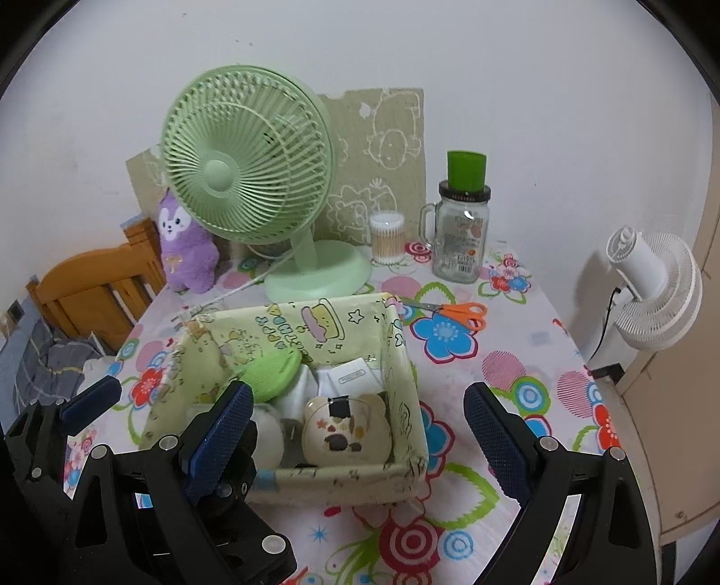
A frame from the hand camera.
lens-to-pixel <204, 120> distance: 189 mm
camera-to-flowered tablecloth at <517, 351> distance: 290 mm
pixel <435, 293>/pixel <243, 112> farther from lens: pixel <435, 293>
